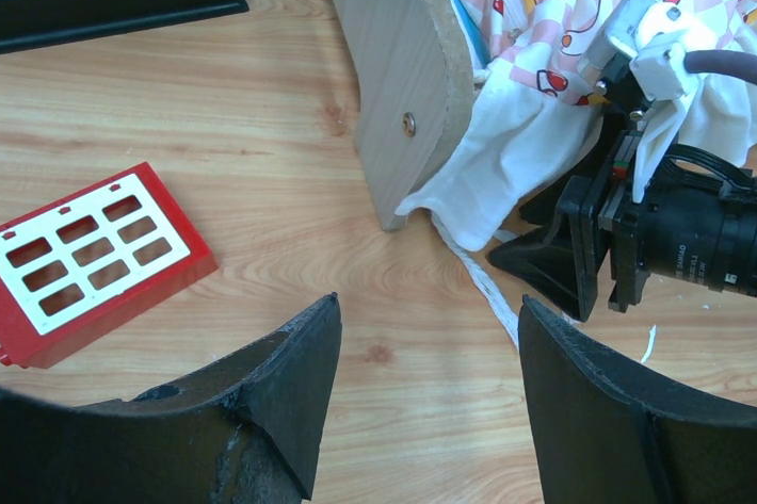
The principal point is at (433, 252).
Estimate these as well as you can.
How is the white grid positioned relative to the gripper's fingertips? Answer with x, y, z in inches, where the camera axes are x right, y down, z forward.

[-7.5, -1.2, 2.8]

